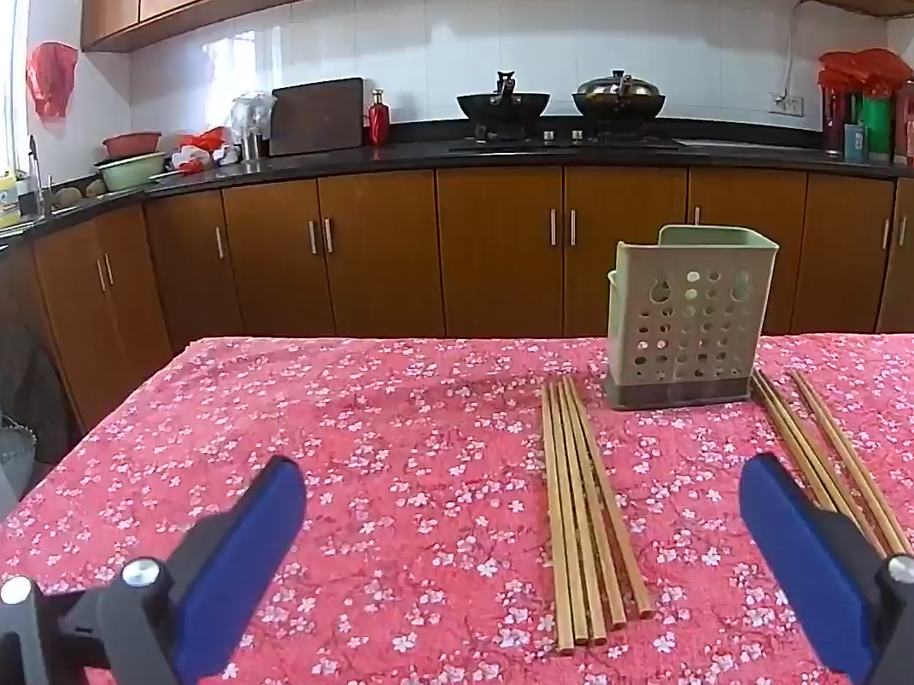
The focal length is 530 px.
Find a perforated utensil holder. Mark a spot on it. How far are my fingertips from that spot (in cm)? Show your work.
Where the fingertips would meet: at (524, 453), depth ≈ 13.1 cm
Perforated utensil holder: at (687, 319), depth ≈ 40.6 cm
Ahead = object depth - fingertip depth = 40.6 - 13.1 = 27.5 cm
Right of the fingertips ≈ 13.0 cm
Down from the fingertips ≈ -3.2 cm
Straight-line distance = √(ahead² + right² + down²) = √(27.5² + 13.0² + (-3.2)²) = 30.6 cm
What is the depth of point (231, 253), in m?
1.612
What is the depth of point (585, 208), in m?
1.544
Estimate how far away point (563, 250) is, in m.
1.593
